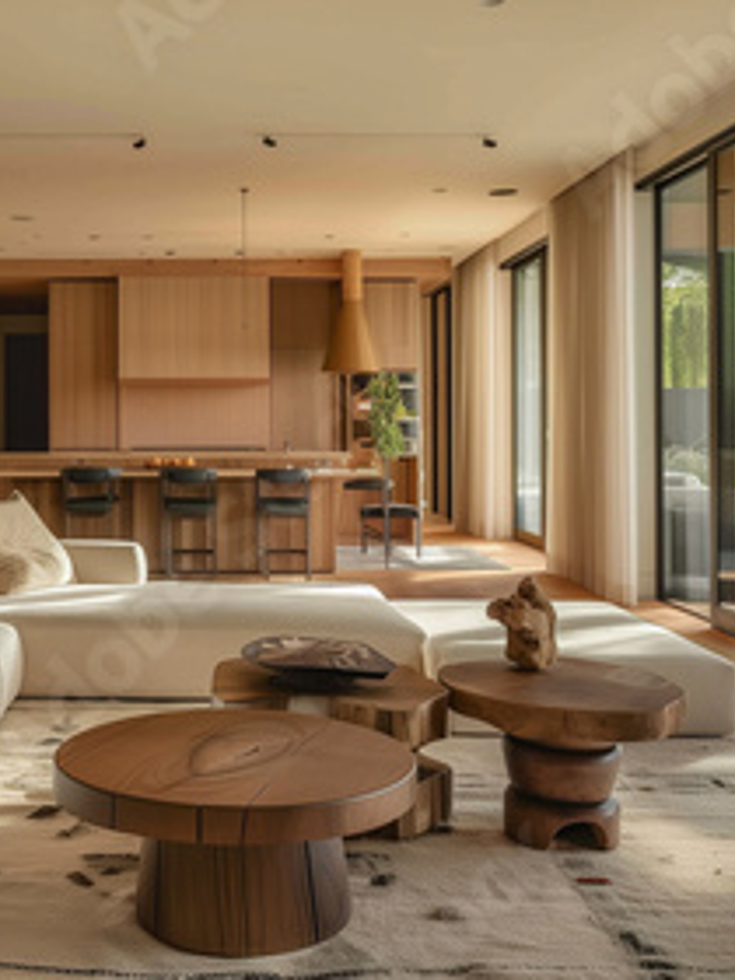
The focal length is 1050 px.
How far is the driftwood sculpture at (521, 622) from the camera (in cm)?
293.8
